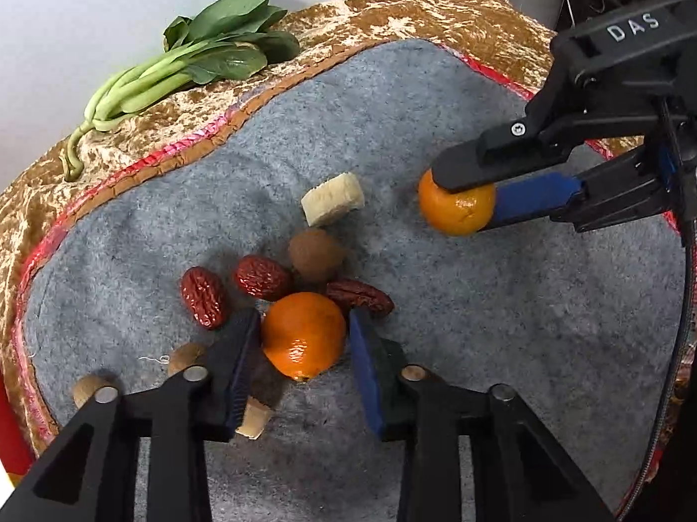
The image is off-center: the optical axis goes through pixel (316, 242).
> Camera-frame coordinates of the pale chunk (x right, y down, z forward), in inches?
(-0.7, 2.9, 4.2)
